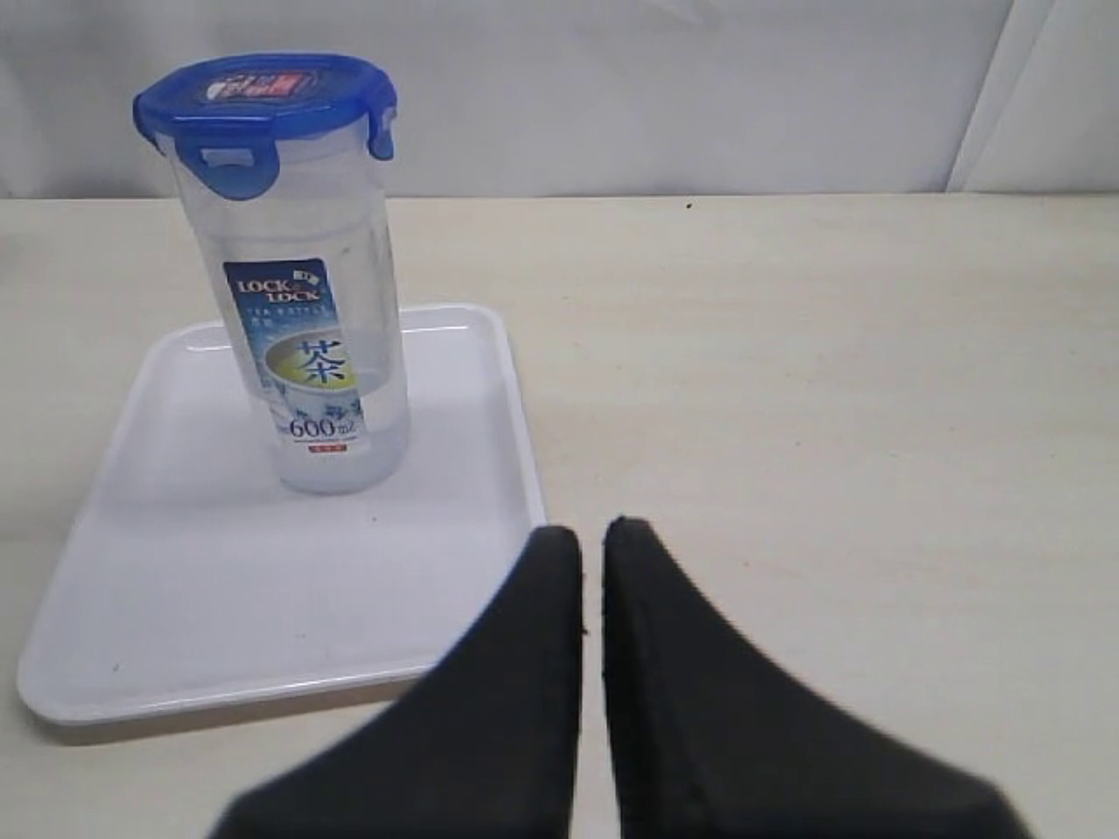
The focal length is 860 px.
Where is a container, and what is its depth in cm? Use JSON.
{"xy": [317, 334], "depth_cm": 34.0}
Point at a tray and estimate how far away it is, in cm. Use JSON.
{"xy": [212, 596], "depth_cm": 36.1}
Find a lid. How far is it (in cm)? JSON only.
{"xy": [264, 97], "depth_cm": 28.8}
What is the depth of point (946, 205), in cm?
66.6
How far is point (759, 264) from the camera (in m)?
0.593
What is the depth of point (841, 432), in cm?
44.8
